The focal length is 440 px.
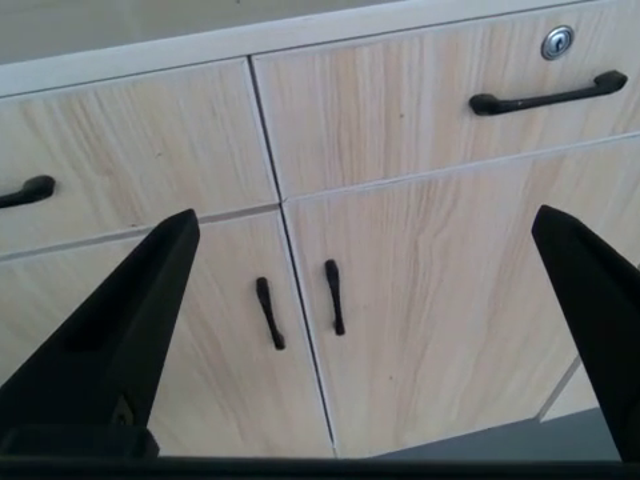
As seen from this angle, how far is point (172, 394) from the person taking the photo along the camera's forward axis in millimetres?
618

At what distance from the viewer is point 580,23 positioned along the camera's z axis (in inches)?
12.53

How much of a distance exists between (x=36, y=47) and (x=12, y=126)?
57 millimetres

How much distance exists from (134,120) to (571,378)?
0.85 metres

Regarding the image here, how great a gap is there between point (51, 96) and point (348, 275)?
1.036 ft

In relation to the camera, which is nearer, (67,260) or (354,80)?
(354,80)

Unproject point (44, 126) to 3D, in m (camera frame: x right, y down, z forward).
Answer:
(-0.197, -0.082, 0.318)

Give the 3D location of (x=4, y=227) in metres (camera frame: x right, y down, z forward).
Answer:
(-0.267, -0.011, 0.376)

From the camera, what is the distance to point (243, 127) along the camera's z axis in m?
0.36

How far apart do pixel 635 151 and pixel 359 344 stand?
1.300 feet

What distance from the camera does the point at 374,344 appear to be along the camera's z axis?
61.1 centimetres

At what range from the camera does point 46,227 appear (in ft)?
1.27

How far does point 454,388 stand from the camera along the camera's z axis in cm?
77.7

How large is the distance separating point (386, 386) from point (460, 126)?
48.8cm

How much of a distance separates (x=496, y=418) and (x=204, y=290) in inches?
30.63

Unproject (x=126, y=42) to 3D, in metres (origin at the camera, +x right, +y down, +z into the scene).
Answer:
(-0.131, -0.134, 0.297)

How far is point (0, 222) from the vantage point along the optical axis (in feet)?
1.21

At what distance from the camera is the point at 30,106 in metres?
0.31

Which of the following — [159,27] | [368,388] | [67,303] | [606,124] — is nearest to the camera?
[159,27]

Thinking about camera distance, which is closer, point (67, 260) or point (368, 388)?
point (67, 260)

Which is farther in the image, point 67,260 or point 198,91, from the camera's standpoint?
point 67,260

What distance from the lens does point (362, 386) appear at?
70.1 cm

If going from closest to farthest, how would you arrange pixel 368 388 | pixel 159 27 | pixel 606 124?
pixel 159 27, pixel 606 124, pixel 368 388
